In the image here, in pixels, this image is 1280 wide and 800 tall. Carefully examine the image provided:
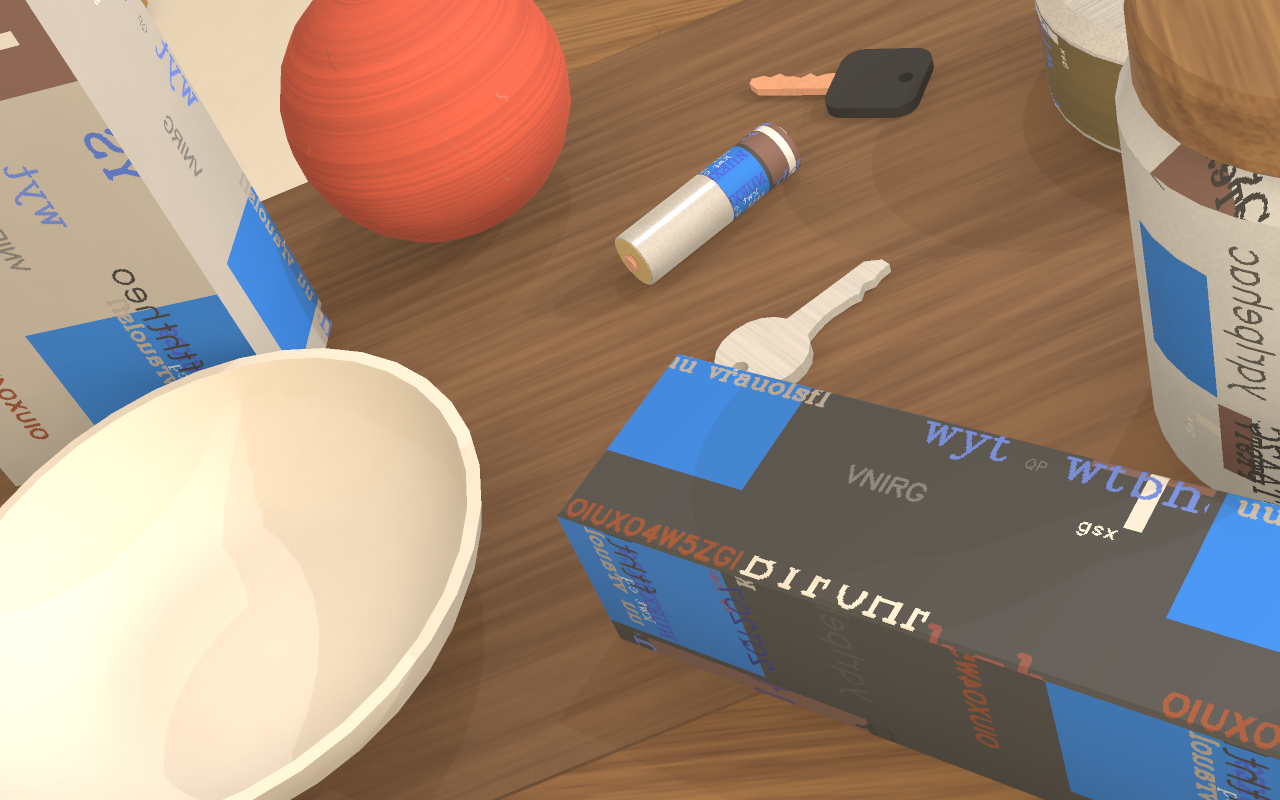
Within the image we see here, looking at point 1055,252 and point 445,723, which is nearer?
point 445,723

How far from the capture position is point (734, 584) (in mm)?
287

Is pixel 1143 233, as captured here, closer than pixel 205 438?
Yes

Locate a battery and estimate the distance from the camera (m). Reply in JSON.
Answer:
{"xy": [708, 202], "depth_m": 0.404}

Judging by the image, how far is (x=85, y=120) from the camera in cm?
34.3

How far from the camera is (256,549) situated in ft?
1.244

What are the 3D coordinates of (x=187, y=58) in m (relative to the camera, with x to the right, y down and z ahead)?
(-0.694, -0.524, 2.561)

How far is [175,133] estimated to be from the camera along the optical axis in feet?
1.218

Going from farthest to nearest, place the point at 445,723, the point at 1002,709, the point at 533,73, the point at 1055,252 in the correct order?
the point at 533,73
the point at 1055,252
the point at 445,723
the point at 1002,709

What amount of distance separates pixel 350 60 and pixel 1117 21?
0.574 feet

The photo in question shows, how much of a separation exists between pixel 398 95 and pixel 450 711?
0.146m

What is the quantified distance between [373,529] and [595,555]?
0.258 ft

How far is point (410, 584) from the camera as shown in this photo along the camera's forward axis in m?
0.355

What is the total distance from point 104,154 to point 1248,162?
227 mm

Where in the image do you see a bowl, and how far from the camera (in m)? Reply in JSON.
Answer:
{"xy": [232, 580], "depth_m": 0.375}

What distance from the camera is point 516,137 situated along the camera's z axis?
40.4 cm

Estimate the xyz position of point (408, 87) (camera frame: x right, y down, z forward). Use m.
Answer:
(-0.054, -0.073, 0.390)

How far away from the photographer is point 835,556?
28.0 centimetres

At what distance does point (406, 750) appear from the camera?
33.2cm
